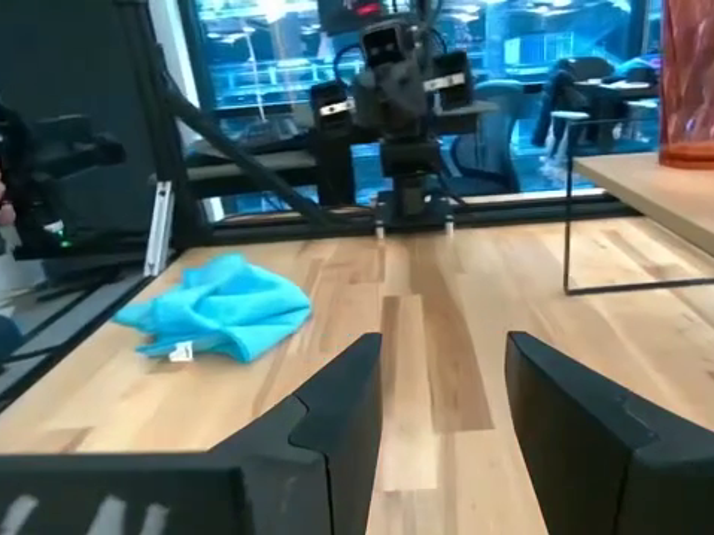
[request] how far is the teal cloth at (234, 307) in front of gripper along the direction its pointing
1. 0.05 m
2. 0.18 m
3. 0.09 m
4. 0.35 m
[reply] 4.
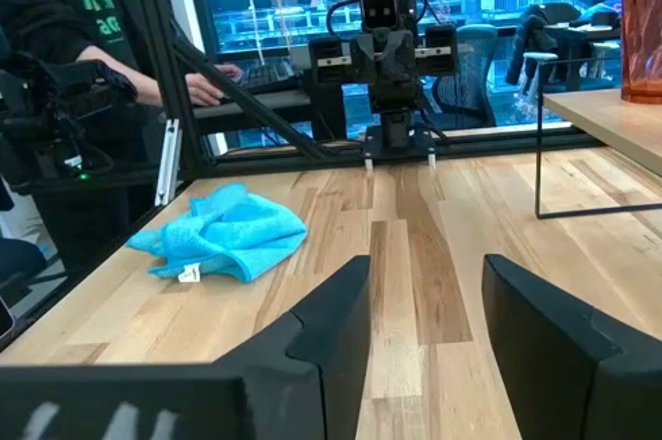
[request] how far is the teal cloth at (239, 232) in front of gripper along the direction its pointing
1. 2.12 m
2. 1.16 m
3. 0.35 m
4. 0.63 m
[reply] 3.
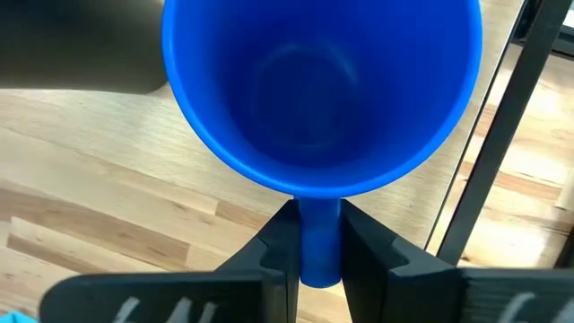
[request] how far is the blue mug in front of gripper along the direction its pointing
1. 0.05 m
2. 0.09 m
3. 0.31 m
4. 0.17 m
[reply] 1.
